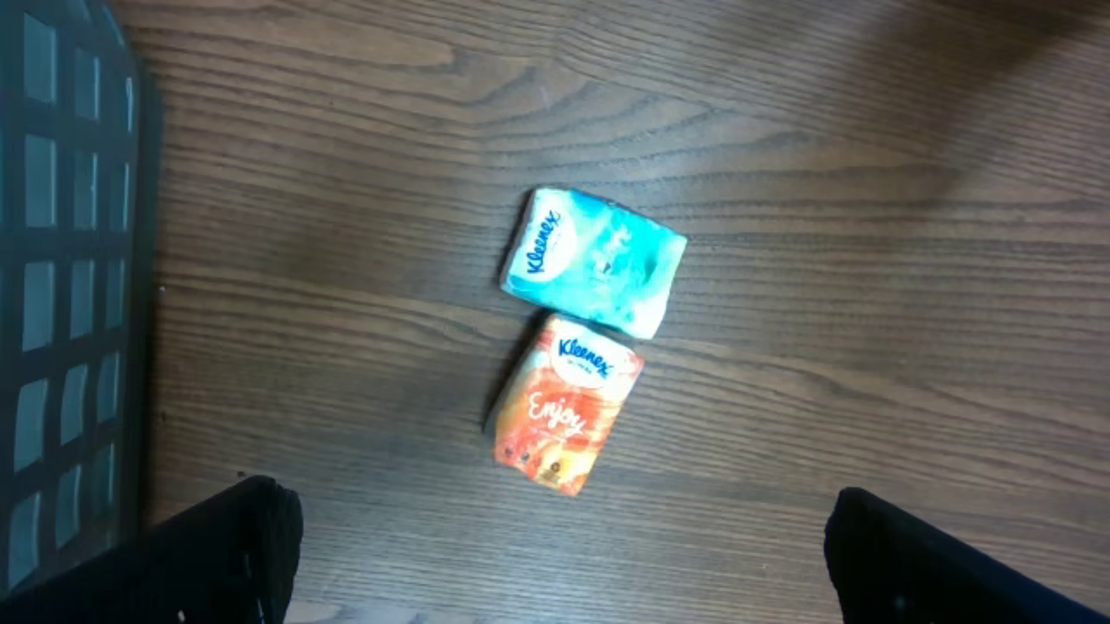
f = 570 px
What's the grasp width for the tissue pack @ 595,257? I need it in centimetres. about 7.5 cm
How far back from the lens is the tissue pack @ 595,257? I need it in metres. about 0.257 m
